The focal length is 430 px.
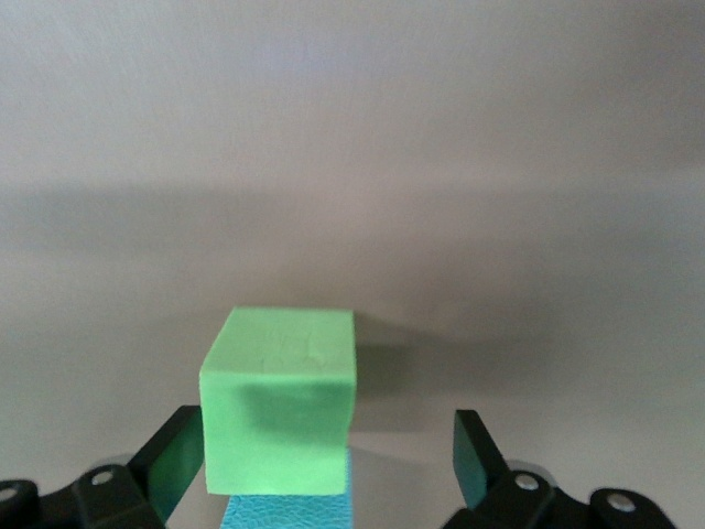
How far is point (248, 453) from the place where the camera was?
0.153m

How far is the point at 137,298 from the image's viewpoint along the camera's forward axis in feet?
0.702

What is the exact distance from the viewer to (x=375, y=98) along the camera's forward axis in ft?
0.598

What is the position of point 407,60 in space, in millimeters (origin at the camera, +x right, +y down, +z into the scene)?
(21, -87, 177)

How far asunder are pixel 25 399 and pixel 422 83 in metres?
0.265

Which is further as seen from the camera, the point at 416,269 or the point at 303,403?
the point at 416,269

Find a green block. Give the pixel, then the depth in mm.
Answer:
[281, 403], 148 mm

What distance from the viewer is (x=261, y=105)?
18.2 cm

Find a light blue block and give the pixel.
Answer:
(288, 511)

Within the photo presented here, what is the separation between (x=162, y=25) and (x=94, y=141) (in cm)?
5.9

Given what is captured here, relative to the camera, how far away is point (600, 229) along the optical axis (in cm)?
20.4

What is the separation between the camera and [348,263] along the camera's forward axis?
8.17 inches

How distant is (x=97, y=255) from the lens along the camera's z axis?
0.677 feet

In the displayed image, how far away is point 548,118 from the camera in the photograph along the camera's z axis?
0.611 feet

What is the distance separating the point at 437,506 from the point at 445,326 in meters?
0.126

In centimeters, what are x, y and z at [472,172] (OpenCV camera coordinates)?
(5.3, -4.4, 19.4)

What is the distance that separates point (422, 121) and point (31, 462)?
0.951 ft

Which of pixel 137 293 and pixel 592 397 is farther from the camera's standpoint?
pixel 592 397

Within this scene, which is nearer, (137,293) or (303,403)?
(303,403)
